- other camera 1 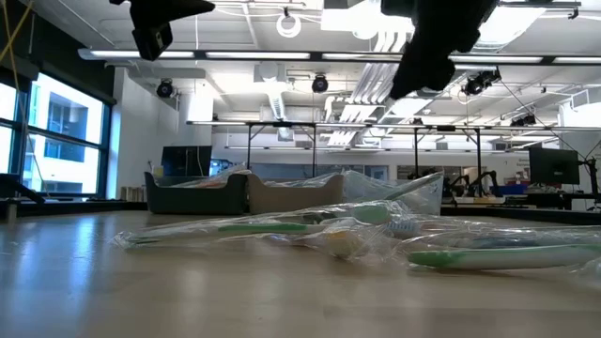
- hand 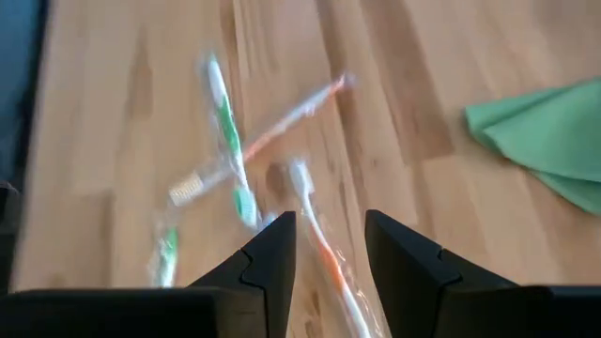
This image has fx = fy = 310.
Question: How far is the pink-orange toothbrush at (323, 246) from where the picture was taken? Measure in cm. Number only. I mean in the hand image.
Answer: 24

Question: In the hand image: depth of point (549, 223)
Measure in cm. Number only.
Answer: 22

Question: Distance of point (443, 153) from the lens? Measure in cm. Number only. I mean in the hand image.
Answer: 25

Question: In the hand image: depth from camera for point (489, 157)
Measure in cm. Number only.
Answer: 24

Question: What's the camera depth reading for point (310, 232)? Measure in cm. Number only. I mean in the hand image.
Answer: 25

